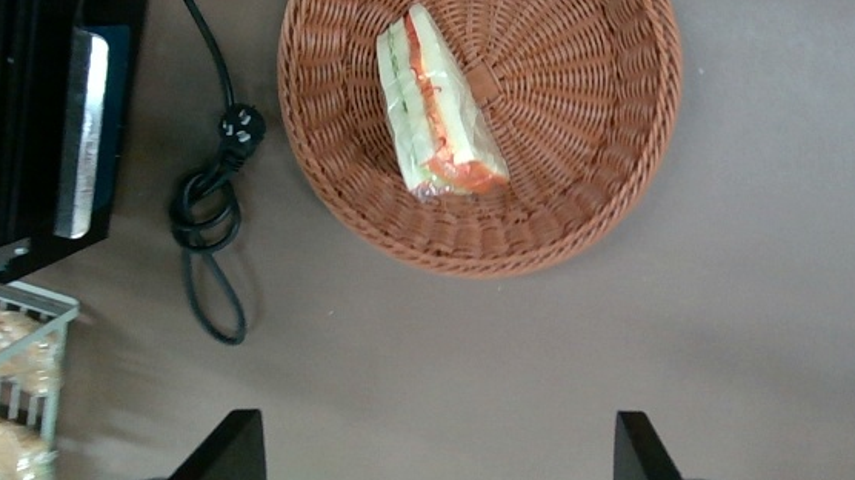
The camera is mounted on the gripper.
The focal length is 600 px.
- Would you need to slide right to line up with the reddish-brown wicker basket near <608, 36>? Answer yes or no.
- Yes.
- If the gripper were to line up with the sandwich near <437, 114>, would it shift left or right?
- Left.
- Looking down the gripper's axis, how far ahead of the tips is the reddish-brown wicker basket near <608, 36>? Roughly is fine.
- 32 cm.
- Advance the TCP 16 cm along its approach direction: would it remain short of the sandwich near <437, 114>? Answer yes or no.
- Yes.
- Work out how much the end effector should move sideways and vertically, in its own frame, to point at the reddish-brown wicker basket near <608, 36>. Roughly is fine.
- 11 cm right, then 15 cm up.
